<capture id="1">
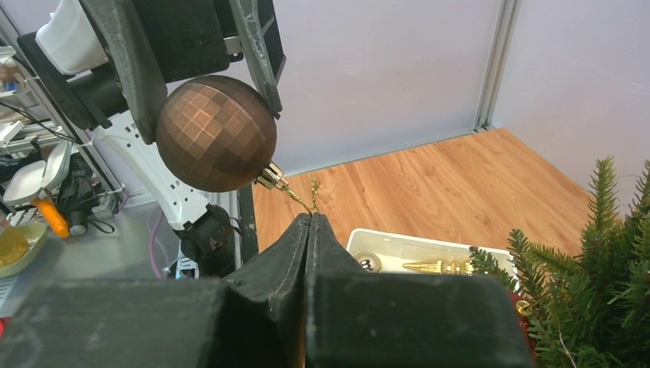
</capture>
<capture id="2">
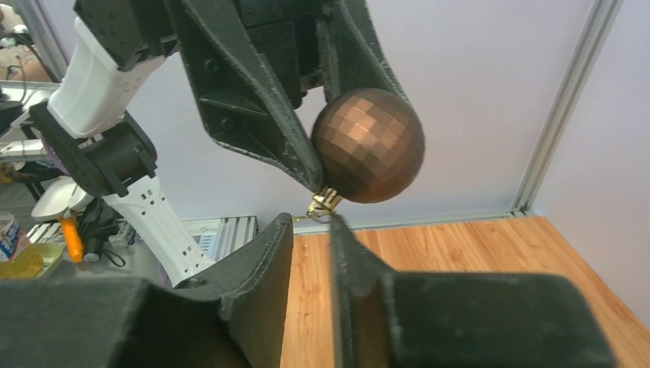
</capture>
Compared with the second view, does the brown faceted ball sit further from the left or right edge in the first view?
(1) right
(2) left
(1)

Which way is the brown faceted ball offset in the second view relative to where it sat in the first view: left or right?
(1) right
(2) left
(1)

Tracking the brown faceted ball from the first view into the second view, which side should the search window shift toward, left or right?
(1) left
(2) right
(2)

